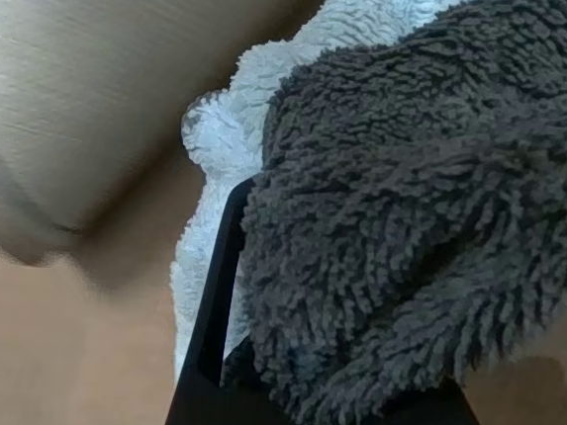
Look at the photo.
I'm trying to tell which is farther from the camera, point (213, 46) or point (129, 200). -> The more distant is point (129, 200).
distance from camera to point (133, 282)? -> Its depth is about 31.8 centimeters.
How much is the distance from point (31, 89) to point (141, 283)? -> That's roughly 11.2 centimeters.
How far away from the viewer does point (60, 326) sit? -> Close to 35.3 centimeters.
